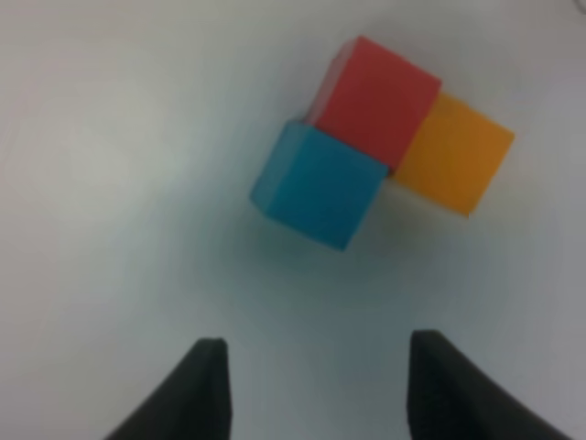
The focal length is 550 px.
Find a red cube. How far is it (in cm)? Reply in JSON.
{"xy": [384, 96], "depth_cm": 22.3}
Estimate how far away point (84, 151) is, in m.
0.251
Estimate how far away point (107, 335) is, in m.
0.266
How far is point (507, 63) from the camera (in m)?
0.272
